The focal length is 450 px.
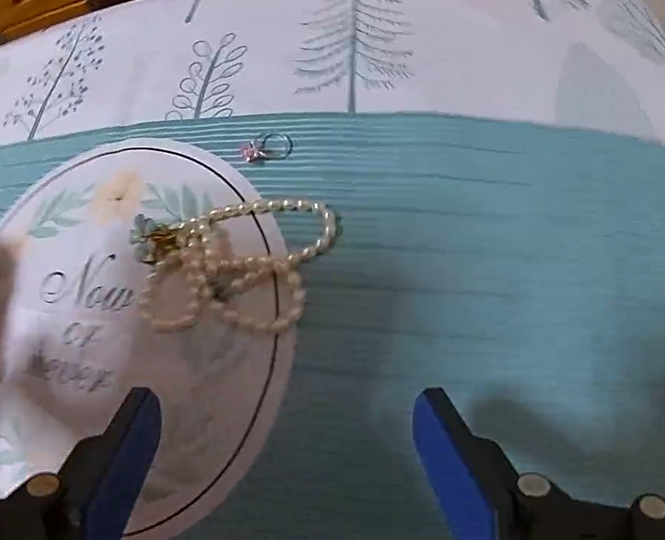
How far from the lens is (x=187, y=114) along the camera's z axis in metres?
0.220

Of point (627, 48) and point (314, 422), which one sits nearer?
point (314, 422)

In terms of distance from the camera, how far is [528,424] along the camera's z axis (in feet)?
0.476

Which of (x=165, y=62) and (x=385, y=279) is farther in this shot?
(x=165, y=62)

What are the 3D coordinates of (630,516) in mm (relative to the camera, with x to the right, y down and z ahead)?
(63, 49, 67)

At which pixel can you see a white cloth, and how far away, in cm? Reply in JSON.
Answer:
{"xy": [470, 12], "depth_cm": 22.5}

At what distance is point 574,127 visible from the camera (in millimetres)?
188

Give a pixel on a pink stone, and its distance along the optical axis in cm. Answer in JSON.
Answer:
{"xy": [267, 148], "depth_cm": 20.4}

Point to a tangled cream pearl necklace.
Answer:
(241,263)

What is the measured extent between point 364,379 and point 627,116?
0.613 ft

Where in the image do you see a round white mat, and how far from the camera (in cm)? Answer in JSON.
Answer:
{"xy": [87, 343], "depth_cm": 17.8}

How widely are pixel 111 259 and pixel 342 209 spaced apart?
0.357 ft

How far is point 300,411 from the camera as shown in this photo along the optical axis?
157mm

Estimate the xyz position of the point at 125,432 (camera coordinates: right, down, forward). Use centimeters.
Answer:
(-4.6, 3.7, 8.9)

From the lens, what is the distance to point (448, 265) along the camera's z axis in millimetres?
171

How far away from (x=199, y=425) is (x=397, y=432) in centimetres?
7.4

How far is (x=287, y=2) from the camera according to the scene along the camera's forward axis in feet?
0.813

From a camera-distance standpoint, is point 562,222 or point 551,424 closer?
point 551,424

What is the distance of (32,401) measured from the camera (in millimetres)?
170

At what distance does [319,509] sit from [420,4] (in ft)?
0.867

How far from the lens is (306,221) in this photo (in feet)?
0.612
